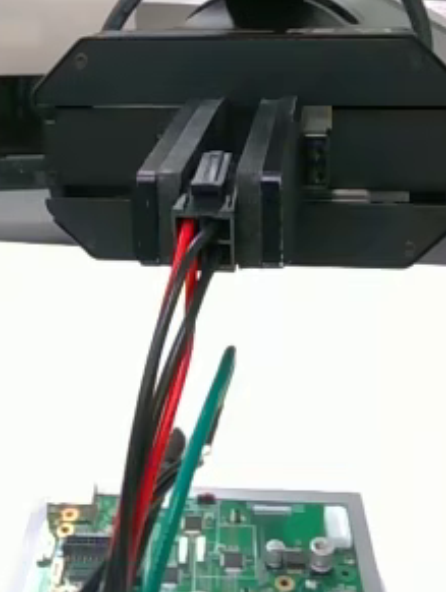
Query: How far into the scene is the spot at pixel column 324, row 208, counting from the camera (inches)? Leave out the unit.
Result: 8.5
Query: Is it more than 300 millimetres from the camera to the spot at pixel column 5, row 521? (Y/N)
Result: Y.
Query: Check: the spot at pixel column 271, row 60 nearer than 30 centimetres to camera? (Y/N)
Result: Y.
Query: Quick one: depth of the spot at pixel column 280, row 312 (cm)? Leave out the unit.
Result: 97.6
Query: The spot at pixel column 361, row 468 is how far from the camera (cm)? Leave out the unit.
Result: 74.8
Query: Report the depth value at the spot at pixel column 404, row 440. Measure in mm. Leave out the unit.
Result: 785
